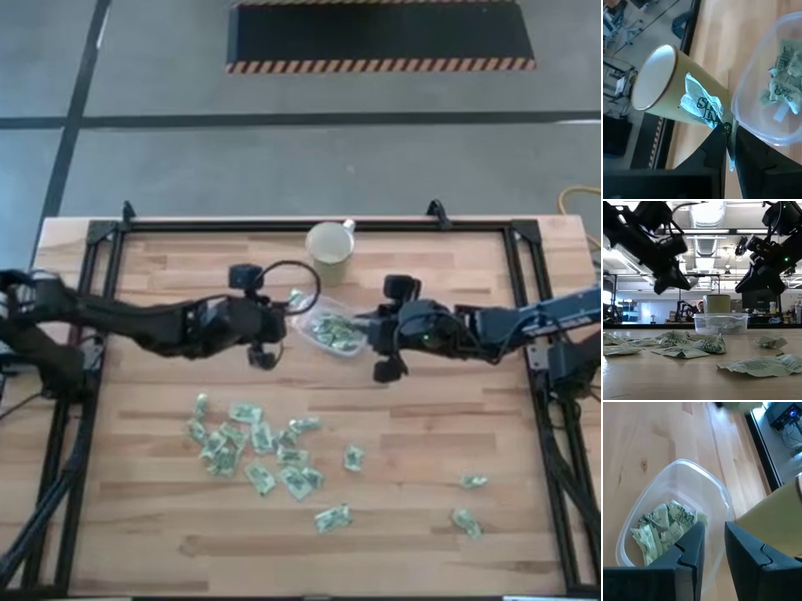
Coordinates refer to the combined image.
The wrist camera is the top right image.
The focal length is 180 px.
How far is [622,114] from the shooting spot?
2803mm

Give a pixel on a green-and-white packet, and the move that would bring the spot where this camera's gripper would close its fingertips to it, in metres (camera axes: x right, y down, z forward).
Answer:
(702,105), offset (-0.017, -0.017, 0.001)

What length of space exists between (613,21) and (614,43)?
0.45 metres

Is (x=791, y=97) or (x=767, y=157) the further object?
(x=791, y=97)

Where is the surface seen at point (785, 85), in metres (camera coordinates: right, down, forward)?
(0.094, -0.016, 0.199)

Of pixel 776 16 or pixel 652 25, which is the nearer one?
pixel 776 16

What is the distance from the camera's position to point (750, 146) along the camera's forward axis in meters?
0.07

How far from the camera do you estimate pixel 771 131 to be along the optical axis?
214 mm

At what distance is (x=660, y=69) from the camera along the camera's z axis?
0.23m

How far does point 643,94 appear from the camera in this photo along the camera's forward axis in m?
0.23

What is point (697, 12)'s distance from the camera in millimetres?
473

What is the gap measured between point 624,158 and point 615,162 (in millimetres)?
219

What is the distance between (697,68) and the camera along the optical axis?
24.2 centimetres

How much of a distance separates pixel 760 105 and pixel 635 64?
3.37 meters

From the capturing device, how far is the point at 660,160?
0.33 metres

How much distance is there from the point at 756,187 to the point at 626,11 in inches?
192.92

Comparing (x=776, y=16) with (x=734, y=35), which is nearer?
(x=776, y=16)

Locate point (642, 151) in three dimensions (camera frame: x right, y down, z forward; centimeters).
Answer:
(-68.1, 59.0, 207.5)

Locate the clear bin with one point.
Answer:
(794,83)
